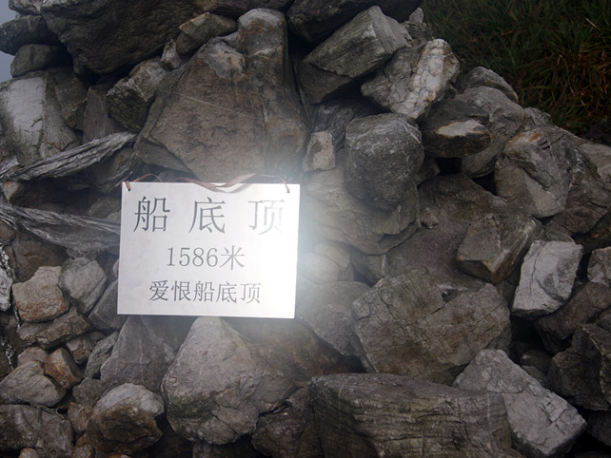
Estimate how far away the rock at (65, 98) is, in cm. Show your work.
Edge pixels: (58, 68), (81, 130)
Real span ~ 16.2 cm
Span in pixels = sqrt((81 - 58)**2 + (130 - 68)**2) = 66 px
Focal length ~ 1100 px
Depth = focal length * real span / span in pixels = 1100 * 16.2 / 66 = 270.0 cm
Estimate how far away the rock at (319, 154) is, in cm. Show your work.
Edge pixels: (319, 131), (319, 171)
Real span ~ 9.3 cm
Span in pixels = 171 - 131 = 40 px
Depth = focal length * real span / span in pixels = 1100 * 9.3 / 40 = 255.8 cm
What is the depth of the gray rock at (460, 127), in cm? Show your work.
Edge pixels: (420, 129), (489, 129)
Real span ~ 17.1 cm
Span in pixels = 489 - 420 = 69 px
Depth = focal length * real span / span in pixels = 1100 * 17.1 / 69 = 272.6 cm
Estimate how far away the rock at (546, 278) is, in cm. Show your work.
Edge pixels: (557, 240), (536, 317)
Real span ~ 18.5 cm
Span in pixels = sqrt((557 - 536)**2 + (317 - 240)**2) = 80 px
Depth = focal length * real span / span in pixels = 1100 * 18.5 / 80 = 254.4 cm
